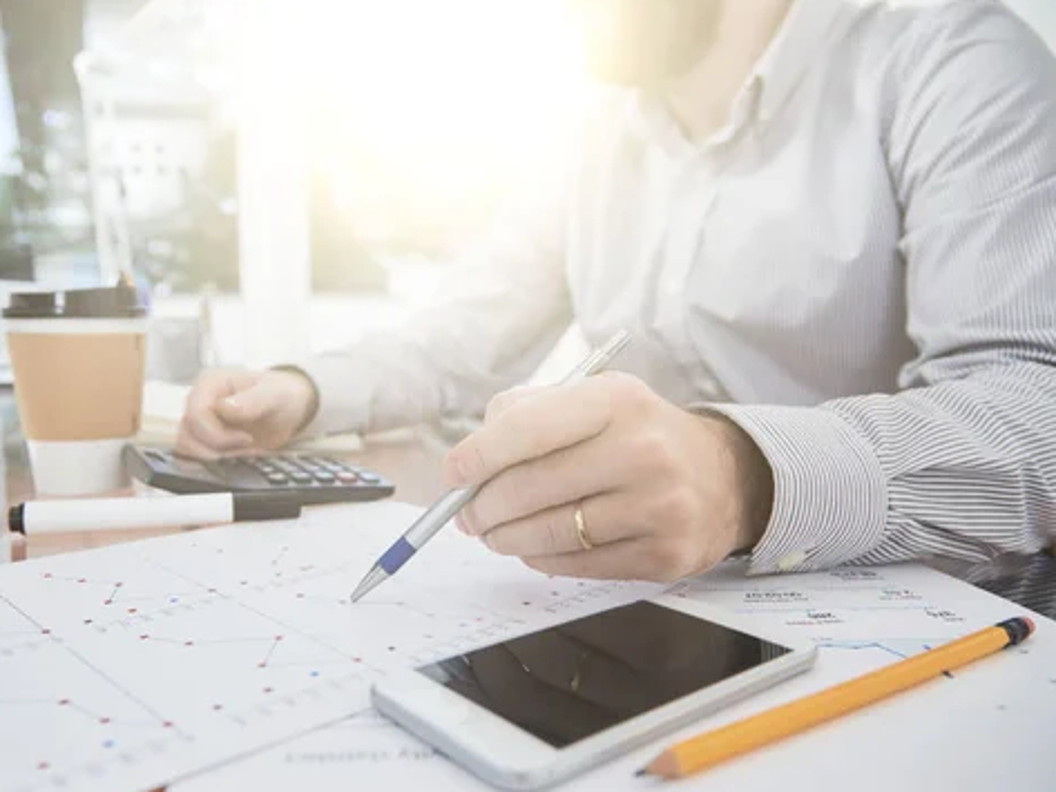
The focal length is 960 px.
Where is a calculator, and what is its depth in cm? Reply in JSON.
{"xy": [257, 476], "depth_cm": 53.7}
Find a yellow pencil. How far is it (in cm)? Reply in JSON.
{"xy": [833, 701], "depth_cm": 27.1}
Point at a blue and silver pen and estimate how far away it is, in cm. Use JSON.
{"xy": [465, 491], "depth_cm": 38.4}
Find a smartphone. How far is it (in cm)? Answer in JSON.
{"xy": [588, 688], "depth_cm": 27.8}
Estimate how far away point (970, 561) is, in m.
0.443
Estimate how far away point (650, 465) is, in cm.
36.3
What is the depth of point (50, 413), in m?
0.554
